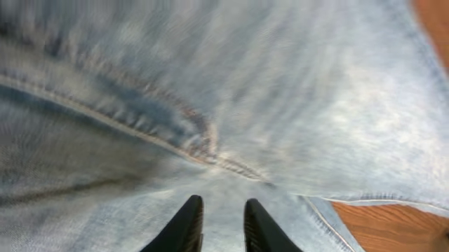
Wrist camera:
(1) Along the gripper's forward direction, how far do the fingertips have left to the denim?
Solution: 0.098 m
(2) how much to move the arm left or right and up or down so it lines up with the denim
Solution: 0.004 m right and 0.011 m up
